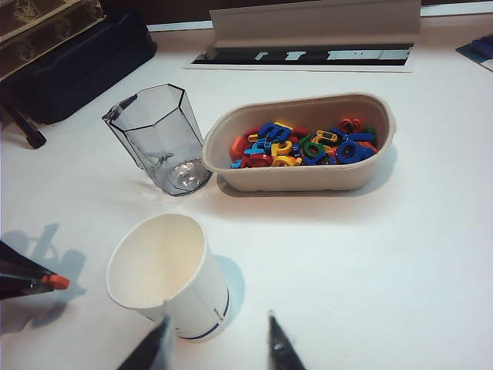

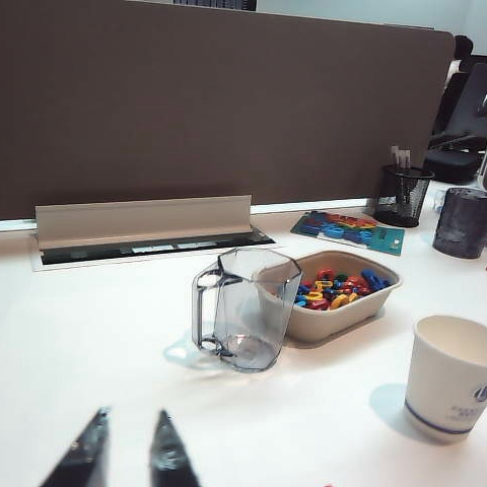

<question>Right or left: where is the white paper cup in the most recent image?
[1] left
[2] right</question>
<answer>2</answer>
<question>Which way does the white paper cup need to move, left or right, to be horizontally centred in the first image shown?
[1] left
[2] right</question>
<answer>2</answer>
